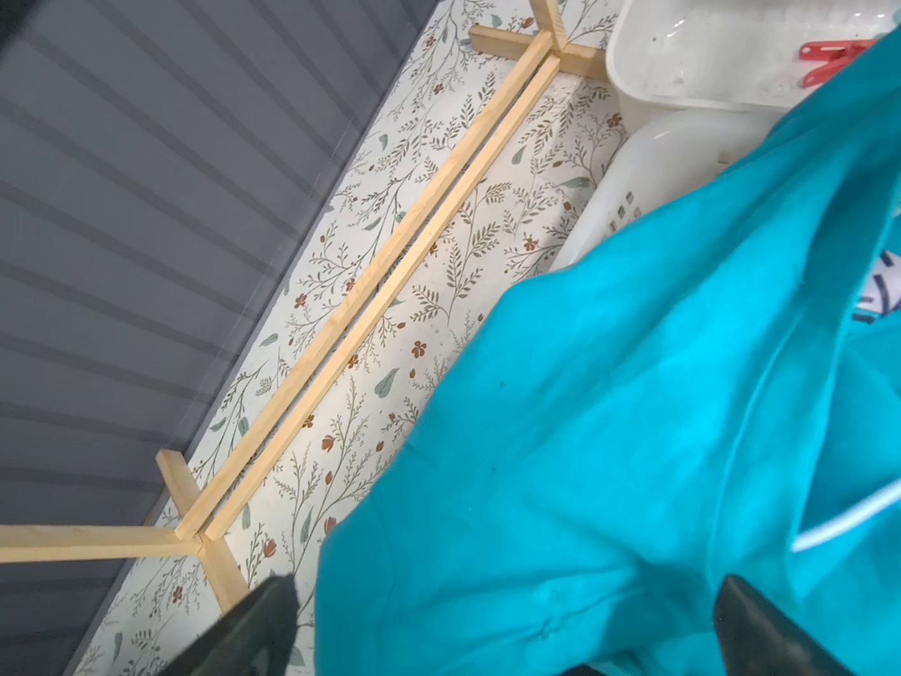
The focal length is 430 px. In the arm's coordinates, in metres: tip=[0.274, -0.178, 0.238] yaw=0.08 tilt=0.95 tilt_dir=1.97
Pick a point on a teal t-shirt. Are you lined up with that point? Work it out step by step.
Teal t-shirt: at (649, 403)
Spot straight below the gripper: (551, 587)
Error right in the picture ≈ 0.034 m
Error up in the picture ≈ 0.047 m
Picture right, in the arm's axes = (cos(yaw), sin(yaw)) = (cos(0.08), sin(0.08)) = (0.997, 0.080)
Picture up, in the arm's axes = (-sin(yaw), cos(yaw)) = (-0.080, 0.997)
Move = error right × picture right + error up × picture up = 0.034 × (0.997, 0.080) + 0.047 × (-0.080, 0.997) = (0.030, 0.050) m
Target = tip + move = (0.274, -0.178) + (0.030, 0.050) = (0.304, -0.128) m
Length of the move = √(0.030² + 0.050²) = 0.058 m
Lined up (within 0.02 m)? 0.058 ≥ 0.02, so no
